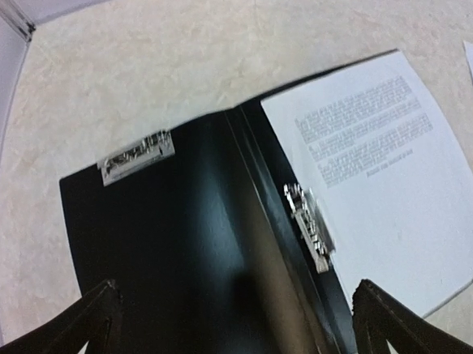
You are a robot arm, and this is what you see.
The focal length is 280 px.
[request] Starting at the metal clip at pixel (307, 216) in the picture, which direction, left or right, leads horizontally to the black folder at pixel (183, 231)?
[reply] Left
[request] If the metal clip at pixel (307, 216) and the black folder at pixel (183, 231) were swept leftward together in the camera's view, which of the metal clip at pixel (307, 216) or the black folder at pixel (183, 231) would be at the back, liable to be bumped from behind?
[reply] The metal clip
